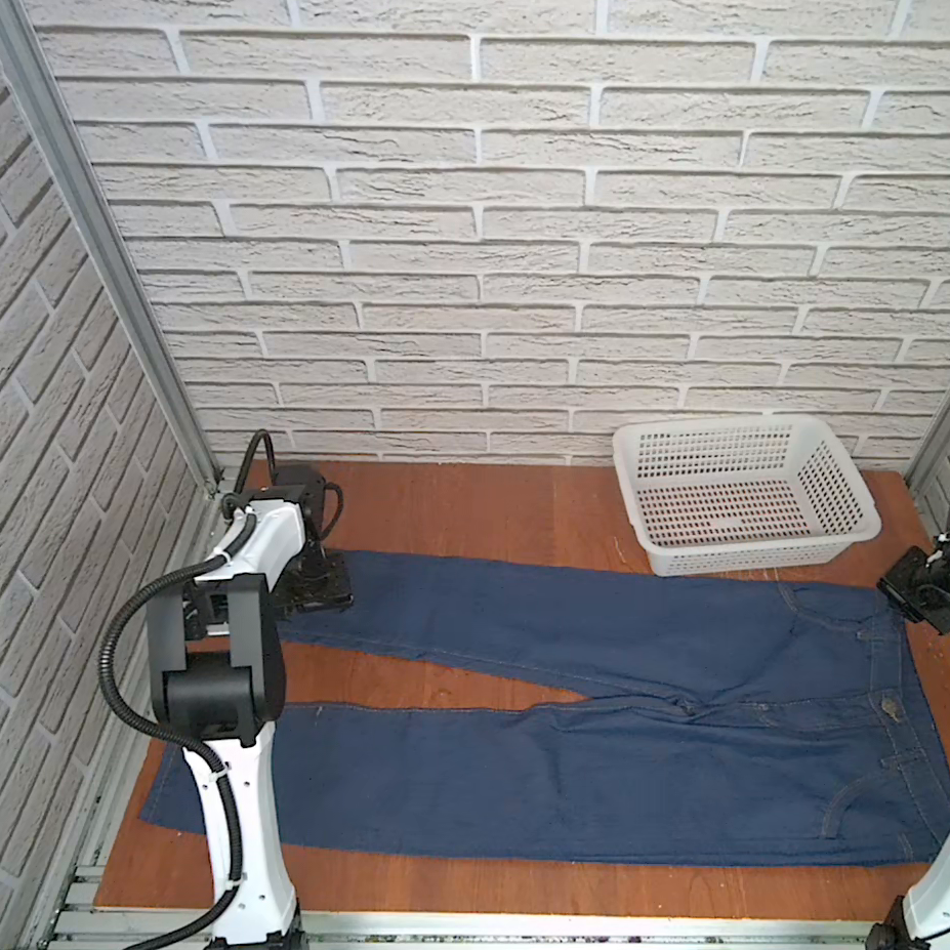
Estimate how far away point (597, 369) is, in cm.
113.6
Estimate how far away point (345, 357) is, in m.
1.109
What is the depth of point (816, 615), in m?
1.062
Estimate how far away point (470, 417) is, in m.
1.199
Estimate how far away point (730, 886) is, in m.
0.839
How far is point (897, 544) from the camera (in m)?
1.173
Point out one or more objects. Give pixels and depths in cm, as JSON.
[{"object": "white plastic laundry basket", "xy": [775, 492], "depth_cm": 122.9}]
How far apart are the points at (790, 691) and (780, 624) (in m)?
0.111
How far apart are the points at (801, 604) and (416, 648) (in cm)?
55.6
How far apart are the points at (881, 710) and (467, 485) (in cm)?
70.2
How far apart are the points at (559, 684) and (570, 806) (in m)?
0.157
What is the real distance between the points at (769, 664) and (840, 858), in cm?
25.3
